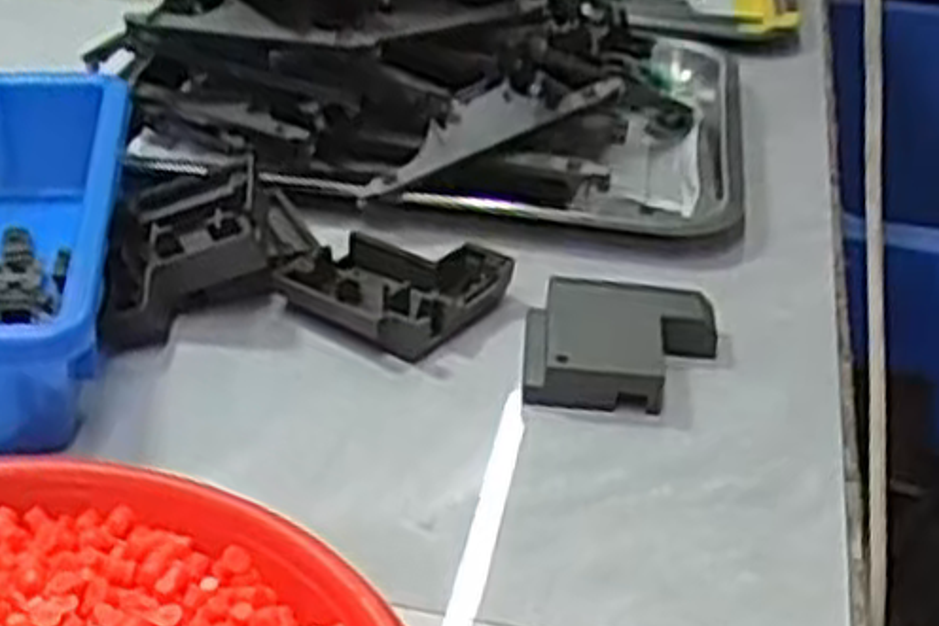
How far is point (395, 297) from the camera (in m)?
0.577
